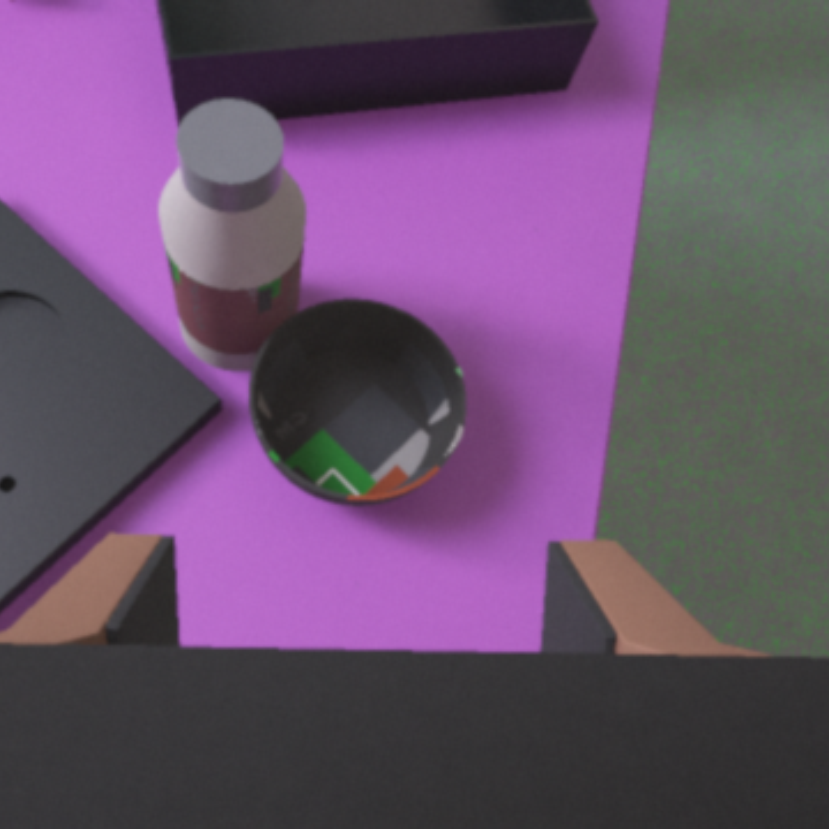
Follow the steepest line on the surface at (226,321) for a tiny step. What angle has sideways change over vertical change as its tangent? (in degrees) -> 0 deg
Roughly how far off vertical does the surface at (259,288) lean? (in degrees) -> 0 deg
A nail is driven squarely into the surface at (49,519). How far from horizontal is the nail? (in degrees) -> 90 deg
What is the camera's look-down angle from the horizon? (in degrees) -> 65 deg
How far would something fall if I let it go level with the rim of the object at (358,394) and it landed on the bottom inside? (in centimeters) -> 2.6 centimetres
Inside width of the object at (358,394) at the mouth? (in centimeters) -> 7.3 centimetres
